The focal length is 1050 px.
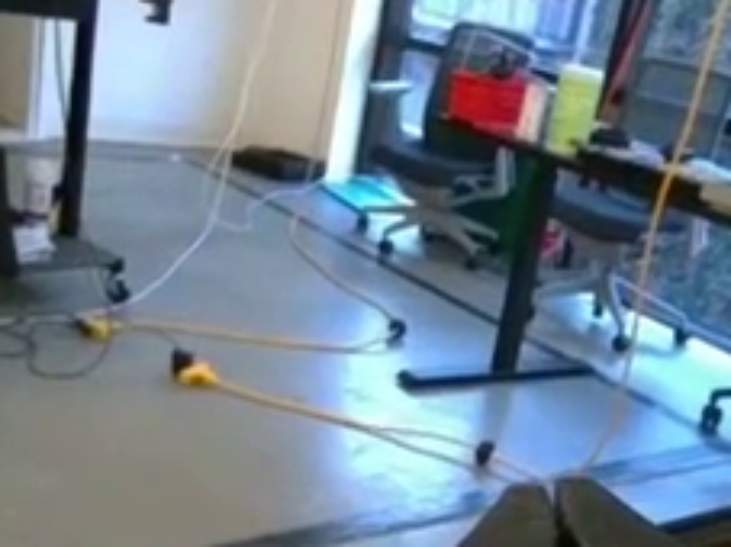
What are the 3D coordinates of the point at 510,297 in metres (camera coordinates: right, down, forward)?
(0.454, 0.078, 3.214)

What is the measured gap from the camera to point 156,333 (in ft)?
10.365

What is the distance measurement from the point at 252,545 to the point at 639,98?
2438 millimetres

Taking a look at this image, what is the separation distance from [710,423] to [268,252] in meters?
1.856

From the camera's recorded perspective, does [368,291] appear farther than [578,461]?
Yes

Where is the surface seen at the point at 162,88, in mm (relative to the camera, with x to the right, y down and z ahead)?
(-918, -841, 4980)

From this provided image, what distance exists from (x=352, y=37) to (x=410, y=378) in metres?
2.507

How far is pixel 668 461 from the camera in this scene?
288.8 centimetres

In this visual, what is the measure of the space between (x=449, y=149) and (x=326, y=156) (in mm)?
2511

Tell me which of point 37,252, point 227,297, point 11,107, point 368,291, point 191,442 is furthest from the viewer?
point 11,107

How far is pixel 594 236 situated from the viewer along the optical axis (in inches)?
130.94

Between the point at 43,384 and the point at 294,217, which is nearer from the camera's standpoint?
the point at 43,384

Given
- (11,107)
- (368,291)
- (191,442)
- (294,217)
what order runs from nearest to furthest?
(191,442) → (368,291) → (11,107) → (294,217)

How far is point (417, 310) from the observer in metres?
3.802

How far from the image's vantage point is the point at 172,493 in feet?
7.384

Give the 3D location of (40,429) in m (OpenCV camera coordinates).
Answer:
(-0.743, 0.365, 2.453)

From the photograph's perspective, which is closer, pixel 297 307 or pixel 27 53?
pixel 297 307

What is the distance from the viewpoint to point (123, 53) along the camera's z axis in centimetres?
486.2

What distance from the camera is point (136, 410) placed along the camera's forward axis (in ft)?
8.675

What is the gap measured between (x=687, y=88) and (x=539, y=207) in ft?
3.314

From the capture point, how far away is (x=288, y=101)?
5189 millimetres

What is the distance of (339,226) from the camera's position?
4775mm

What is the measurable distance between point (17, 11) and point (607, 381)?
84.64 inches
